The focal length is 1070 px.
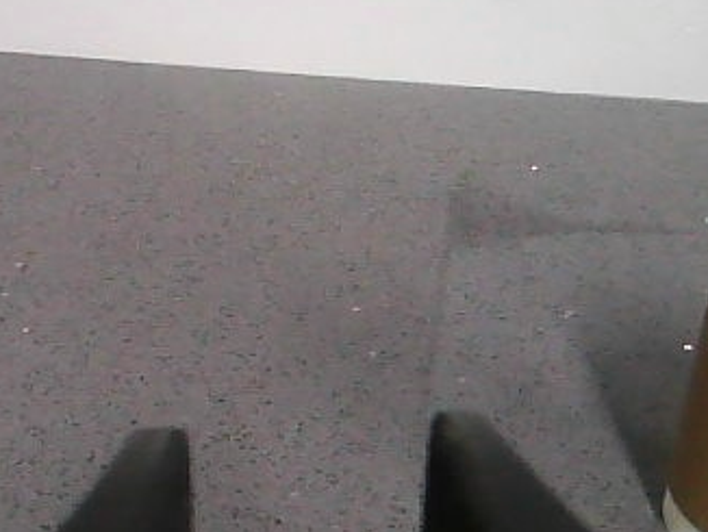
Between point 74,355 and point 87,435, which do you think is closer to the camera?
point 87,435

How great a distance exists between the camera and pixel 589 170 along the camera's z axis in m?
0.664

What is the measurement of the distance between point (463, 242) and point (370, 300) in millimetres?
82

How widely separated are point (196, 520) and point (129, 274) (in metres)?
0.159

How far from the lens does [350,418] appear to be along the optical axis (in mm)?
450

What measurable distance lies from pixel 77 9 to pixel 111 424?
14.16 inches

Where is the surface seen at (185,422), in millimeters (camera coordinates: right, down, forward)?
(-68, 64, 435)

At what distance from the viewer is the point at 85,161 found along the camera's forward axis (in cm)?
60.1

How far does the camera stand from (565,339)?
1.691 feet

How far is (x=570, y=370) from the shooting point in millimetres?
497

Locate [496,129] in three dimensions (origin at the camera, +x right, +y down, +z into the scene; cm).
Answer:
(9.2, -8.9, 69.6)

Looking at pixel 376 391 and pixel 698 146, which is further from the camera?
pixel 698 146

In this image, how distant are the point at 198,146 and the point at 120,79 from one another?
103 mm

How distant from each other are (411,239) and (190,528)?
461mm

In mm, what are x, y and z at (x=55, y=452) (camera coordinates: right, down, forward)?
(-115, 72, 414)

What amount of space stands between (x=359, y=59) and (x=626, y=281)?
0.848 feet

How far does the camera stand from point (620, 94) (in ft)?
2.473

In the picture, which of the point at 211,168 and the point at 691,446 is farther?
the point at 211,168

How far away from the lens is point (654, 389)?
1.620ft

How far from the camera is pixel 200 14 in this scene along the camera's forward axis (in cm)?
70.0

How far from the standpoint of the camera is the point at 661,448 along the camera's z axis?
1.515 feet

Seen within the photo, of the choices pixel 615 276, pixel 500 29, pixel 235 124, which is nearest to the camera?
pixel 615 276

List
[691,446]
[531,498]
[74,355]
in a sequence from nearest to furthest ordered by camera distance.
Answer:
1. [531,498]
2. [691,446]
3. [74,355]
